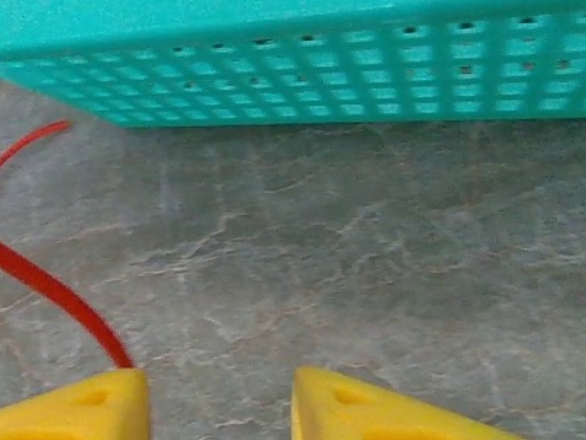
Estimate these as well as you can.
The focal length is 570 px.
how far ahead along the gripper direction is the teal basket @ (373, 57)
I need it in millimetres. Number only.
60
What's the sideways correction so the jaws line up with the teal basket @ (373, 57) in millimetres? Number only. Positive means right.
35
Looking at the wrist camera feed, what's the up/down separation between the teal basket @ (373, 57) and the gripper's pointing line in millimetres? Number only. Count down as positive.
-41
